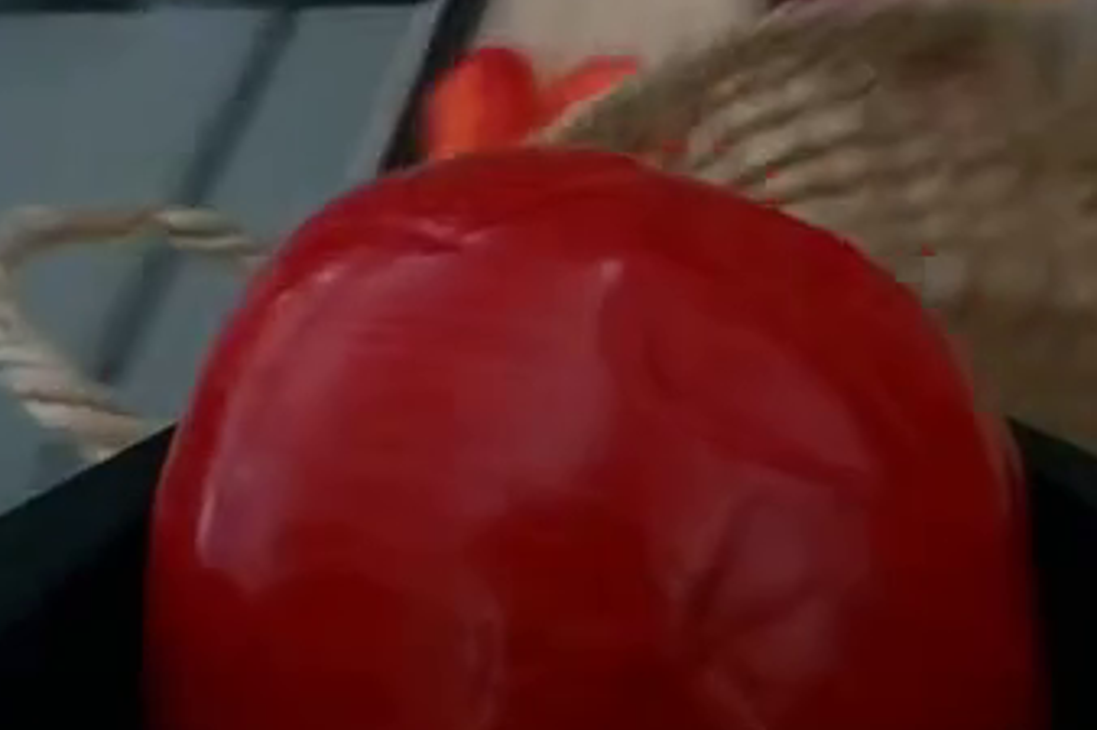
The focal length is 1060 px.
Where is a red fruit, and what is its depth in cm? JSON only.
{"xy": [585, 494], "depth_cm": 6.9}
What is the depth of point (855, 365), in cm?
7.6
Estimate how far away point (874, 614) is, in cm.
7.1
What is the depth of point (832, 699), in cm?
7.0
